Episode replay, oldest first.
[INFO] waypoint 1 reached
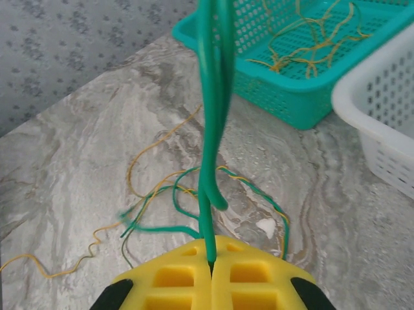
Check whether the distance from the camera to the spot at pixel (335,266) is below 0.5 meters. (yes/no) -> Yes.
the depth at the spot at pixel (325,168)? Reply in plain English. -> I'd say 0.281 meters.
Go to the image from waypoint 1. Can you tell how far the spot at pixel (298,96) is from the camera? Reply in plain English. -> Its depth is about 0.247 meters.
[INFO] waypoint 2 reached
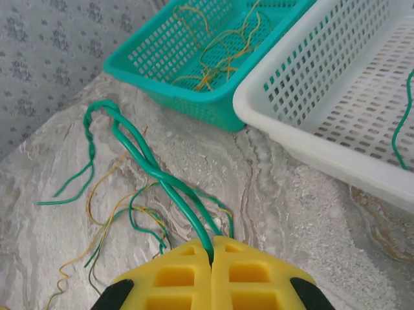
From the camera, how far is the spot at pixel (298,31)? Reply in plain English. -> 0.262 meters.
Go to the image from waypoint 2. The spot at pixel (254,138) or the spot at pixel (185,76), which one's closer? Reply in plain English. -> The spot at pixel (254,138) is closer to the camera.
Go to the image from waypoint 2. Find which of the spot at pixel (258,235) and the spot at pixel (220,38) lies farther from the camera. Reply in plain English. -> The spot at pixel (220,38) lies farther out.
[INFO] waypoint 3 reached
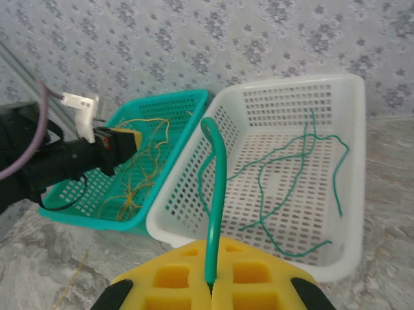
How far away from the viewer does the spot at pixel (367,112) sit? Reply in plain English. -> About 0.482 meters.
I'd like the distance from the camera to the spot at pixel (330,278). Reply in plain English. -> 0.227 meters.
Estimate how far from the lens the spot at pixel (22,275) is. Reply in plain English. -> The camera is 0.516 meters from the spot at pixel (22,275).
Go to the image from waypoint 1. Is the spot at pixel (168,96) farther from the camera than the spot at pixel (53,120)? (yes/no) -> No.
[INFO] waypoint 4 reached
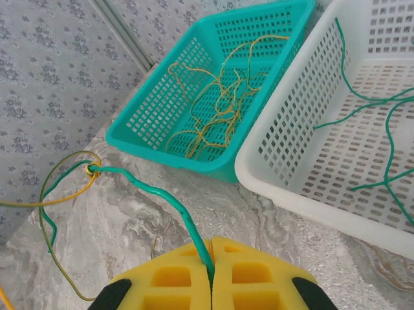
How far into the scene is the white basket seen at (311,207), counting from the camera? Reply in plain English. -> Looks like 0.212 meters.
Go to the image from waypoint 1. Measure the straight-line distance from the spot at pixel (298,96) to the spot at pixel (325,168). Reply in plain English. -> Just about 0.091 meters.
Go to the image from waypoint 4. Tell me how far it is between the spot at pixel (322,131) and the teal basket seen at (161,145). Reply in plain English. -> Just about 0.291 meters.
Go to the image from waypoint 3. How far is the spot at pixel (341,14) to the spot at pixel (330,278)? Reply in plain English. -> ~0.374 meters
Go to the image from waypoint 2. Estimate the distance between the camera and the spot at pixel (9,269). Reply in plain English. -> Maybe 0.363 meters.
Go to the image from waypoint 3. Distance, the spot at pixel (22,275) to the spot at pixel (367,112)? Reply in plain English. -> Best guess: 0.764 meters.
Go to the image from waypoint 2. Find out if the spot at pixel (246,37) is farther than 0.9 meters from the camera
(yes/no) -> No.
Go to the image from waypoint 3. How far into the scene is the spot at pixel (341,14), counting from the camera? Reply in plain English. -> That's 0.381 meters.
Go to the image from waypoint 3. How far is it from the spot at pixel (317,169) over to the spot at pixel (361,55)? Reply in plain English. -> About 0.202 meters apart.
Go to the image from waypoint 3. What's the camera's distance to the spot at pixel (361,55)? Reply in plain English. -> 0.413 meters or so.
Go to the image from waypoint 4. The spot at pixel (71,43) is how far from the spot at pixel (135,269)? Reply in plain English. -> ~0.741 meters
